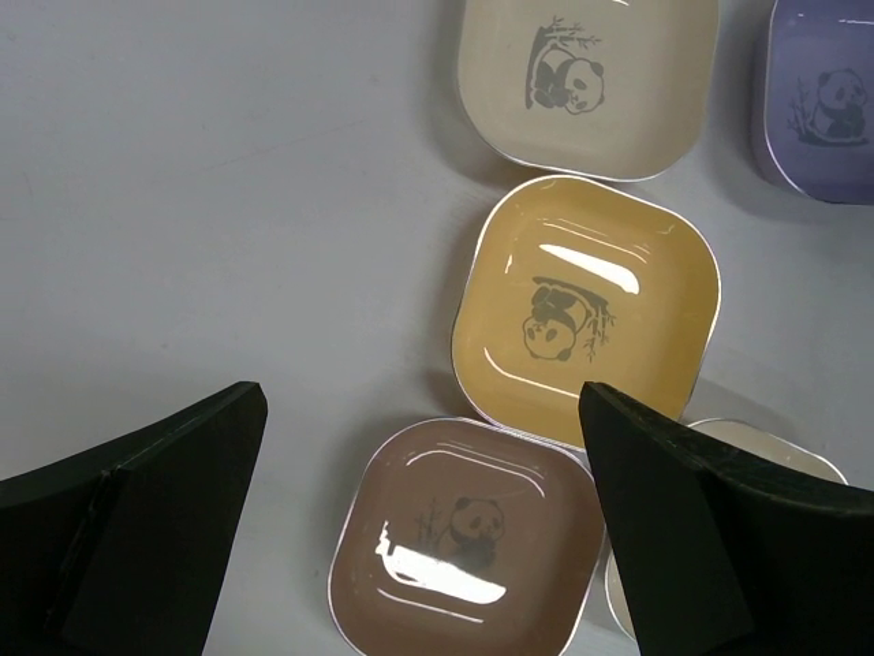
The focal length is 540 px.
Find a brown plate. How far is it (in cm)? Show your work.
Pixel: (471, 540)
Endpoints: (348, 516), (587, 589)
Size in the image = √((587 − 348)² + (589 − 516)²) = 250 px
Physical size ≈ 14.4 cm
Depth = focal length × physical size ÷ size in the image = 540 × 14.4 ÷ 250 = 31.1 cm
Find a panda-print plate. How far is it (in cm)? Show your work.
Pixel: (590, 88)
Endpoints: (460, 90), (706, 90)
Size in the image = 706 − 460 = 246 px
Physical size ≈ 14.1 cm
Depth = focal length × physical size ÷ size in the image = 540 × 14.1 ÷ 246 = 31.0 cm
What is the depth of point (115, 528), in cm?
8.3
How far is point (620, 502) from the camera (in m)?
0.12
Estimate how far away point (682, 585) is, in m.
0.09
